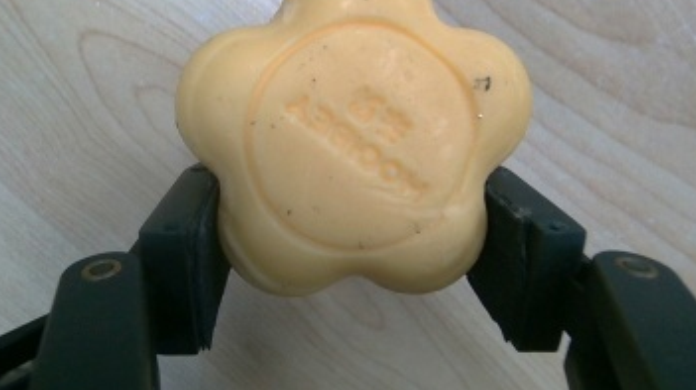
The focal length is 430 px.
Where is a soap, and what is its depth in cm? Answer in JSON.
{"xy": [355, 103], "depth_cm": 6.7}
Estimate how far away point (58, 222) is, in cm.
12.6
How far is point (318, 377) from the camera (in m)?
0.135
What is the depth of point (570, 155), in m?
0.139
